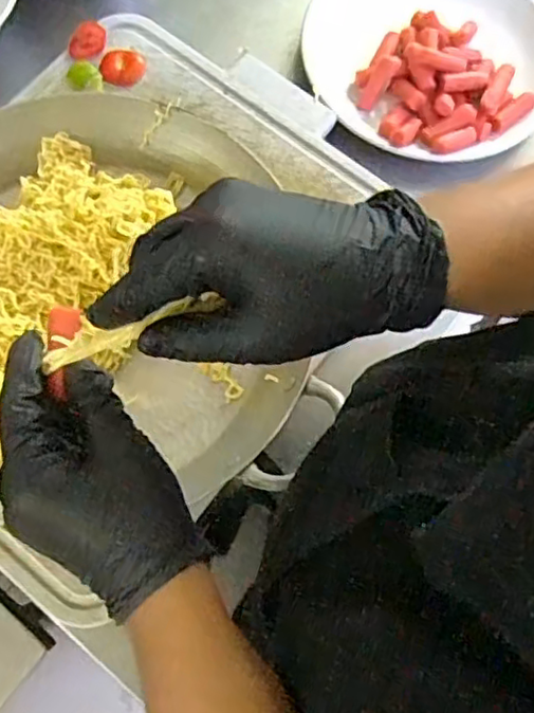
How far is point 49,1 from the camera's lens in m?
0.641

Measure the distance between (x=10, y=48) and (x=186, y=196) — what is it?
0.903 feet

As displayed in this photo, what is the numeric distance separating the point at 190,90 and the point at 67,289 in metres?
0.235

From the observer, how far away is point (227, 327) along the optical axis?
0.927 ft

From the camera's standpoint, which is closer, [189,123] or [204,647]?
[204,647]

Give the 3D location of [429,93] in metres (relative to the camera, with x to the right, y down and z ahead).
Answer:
(0.144, -0.236, 0.615)

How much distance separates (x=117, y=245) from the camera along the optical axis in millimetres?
470

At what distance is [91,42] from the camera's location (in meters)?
0.590

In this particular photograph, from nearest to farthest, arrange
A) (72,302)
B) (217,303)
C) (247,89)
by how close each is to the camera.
(217,303) < (72,302) < (247,89)

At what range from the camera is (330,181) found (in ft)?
1.899

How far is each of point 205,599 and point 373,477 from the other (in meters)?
0.097

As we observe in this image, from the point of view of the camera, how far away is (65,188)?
1.634ft

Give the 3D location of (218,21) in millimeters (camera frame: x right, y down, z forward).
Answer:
(-49, -335, 665)

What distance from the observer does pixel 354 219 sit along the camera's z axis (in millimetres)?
279

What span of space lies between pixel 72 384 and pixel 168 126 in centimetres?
27.7

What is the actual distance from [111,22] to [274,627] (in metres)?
0.542

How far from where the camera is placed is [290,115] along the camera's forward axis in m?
0.595

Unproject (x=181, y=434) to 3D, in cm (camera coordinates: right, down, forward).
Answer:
(-6.5, 5.8, 50.7)

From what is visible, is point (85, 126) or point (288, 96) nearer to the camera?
point (85, 126)

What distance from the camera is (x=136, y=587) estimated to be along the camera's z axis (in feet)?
0.939

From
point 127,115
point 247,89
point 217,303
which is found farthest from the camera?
point 247,89

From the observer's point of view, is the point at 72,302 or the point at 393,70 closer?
the point at 72,302

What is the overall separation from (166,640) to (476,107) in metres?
0.524
